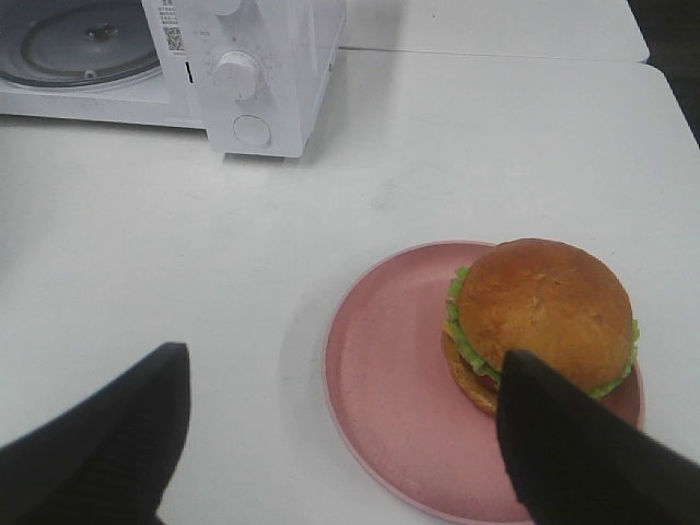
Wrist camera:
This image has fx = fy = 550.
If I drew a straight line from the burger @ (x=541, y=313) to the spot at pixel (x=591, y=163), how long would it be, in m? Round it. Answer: 0.30 metres.
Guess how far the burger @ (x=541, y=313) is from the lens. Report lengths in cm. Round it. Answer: 31 centimetres.
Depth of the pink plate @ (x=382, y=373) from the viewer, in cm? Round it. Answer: 39 centimetres.
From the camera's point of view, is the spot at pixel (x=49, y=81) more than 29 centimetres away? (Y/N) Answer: Y.
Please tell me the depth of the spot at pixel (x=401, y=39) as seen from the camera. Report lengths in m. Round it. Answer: 0.72 metres.
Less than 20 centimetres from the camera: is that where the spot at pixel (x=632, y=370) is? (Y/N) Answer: N.
